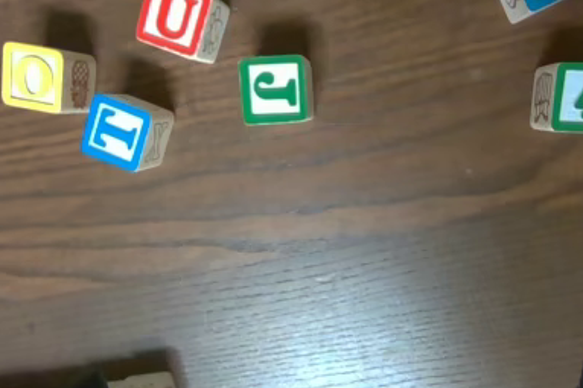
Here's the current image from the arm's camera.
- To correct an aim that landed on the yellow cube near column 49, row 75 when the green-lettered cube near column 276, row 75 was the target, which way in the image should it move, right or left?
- right
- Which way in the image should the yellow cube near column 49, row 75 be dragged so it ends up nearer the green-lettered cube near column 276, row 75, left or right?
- right
